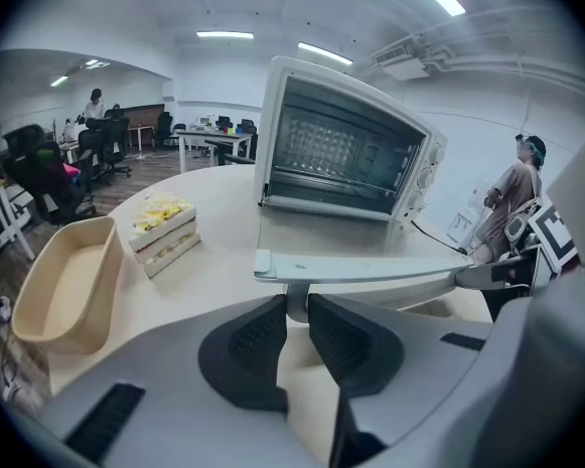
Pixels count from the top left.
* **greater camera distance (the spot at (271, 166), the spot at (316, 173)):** The spot at (316, 173).
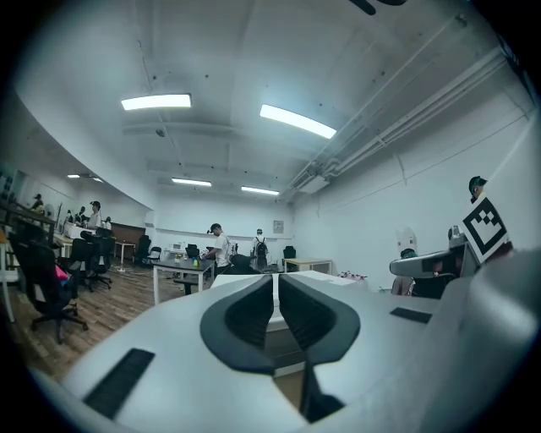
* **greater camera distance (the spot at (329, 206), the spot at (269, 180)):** The spot at (269, 180).
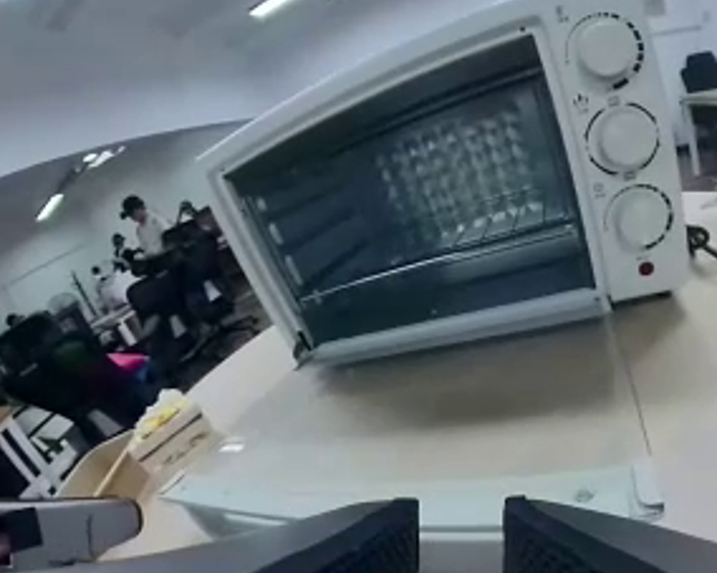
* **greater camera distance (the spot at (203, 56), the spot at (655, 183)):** The spot at (203, 56).
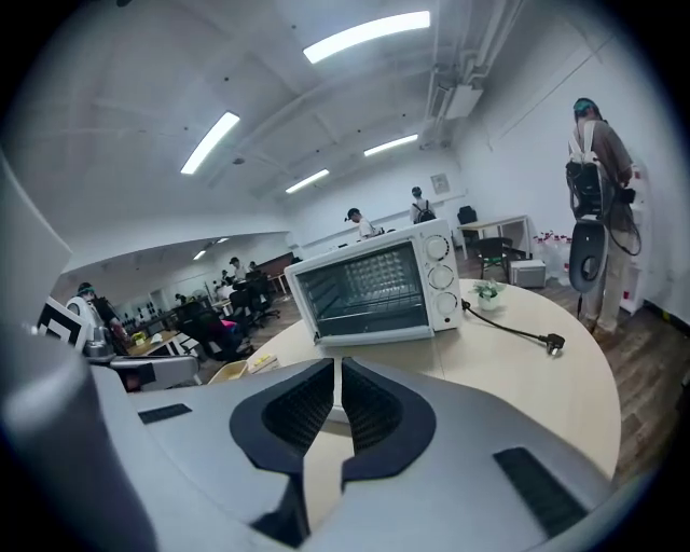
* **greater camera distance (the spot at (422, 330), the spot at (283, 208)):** The spot at (283, 208).
